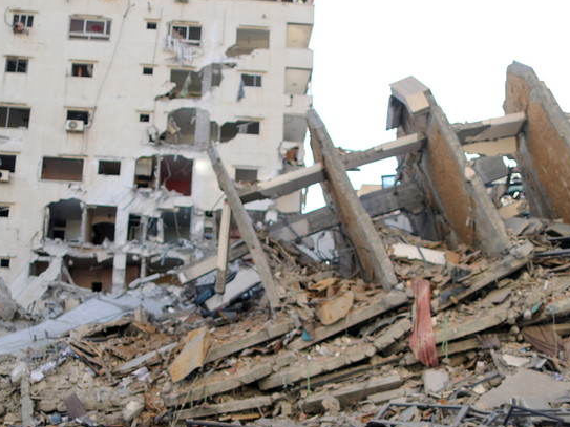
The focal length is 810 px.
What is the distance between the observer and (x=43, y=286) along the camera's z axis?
88.6ft

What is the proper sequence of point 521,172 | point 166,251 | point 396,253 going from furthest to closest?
point 166,251
point 521,172
point 396,253

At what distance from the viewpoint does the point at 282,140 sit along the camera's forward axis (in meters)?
30.8

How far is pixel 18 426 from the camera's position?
10.2 metres

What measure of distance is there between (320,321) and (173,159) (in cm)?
1999

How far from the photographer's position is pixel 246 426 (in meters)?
9.17

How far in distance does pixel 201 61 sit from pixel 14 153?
796cm

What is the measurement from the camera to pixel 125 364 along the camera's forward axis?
1189cm

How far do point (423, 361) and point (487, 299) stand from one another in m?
1.37

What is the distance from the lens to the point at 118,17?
31.6 m

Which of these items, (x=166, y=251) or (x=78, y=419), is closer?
(x=78, y=419)

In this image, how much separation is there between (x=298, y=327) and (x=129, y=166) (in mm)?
19821

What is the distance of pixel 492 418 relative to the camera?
26.3ft

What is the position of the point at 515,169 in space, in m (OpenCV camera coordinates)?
(4.52, -0.86, 16.08)

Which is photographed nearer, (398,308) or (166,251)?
(398,308)

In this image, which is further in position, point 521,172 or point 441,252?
point 521,172

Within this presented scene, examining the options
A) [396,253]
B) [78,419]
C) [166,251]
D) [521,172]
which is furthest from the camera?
[166,251]

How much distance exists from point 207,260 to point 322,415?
17.5 ft

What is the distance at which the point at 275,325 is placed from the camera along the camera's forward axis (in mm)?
11468

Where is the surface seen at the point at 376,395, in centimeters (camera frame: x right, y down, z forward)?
(116, 231, 1023)

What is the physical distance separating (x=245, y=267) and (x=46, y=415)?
5.59 meters

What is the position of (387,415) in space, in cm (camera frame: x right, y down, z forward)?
(116, 229, 908)

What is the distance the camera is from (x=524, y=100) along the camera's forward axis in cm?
1386
